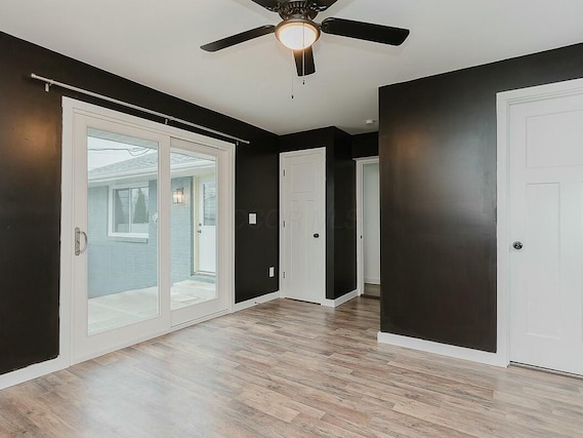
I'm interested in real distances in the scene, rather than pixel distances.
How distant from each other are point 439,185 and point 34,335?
3.50 m

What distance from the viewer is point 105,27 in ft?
7.34

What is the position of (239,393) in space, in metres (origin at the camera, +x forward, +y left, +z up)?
(2.24, 0.36, -1.20)

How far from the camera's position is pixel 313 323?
148 inches

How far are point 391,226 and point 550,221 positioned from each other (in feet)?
4.09

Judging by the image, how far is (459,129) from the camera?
284 cm

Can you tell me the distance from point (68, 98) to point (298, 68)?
6.33 feet

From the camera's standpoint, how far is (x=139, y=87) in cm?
317

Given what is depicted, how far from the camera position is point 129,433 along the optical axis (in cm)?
183

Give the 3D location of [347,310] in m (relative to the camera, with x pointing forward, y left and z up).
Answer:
(4.34, -0.76, -1.22)

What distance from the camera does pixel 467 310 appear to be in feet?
9.13

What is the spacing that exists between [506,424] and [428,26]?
2.54 m

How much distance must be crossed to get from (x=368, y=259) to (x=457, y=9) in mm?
4655

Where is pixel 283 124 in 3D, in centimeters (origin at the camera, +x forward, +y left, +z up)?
(450, 11, 130)

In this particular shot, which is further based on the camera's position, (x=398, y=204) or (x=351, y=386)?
(x=398, y=204)

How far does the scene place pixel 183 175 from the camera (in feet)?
12.2

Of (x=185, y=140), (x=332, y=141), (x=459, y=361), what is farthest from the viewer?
(x=332, y=141)

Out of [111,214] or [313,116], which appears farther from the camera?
[313,116]

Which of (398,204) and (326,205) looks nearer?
(398,204)

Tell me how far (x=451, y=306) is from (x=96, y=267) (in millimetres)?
3156

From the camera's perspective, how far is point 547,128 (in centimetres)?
258

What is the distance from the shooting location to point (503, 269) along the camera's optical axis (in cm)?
267

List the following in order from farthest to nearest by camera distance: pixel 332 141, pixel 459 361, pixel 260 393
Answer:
pixel 332 141 > pixel 459 361 > pixel 260 393
